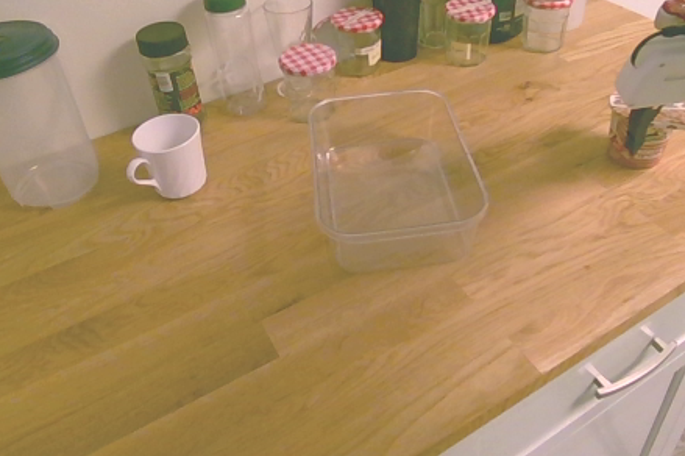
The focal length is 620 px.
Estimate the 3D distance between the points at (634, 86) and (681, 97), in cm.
6.5
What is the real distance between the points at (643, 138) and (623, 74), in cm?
10.8
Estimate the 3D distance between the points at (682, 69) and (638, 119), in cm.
9.0
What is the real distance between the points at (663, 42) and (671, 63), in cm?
2.2
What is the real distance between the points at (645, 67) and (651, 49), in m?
0.02
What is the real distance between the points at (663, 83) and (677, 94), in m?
0.03
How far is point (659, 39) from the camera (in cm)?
60.4
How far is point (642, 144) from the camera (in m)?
0.72
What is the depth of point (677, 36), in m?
0.61
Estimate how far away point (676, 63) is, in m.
0.61
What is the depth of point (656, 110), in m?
0.68
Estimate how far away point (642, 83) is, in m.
0.63
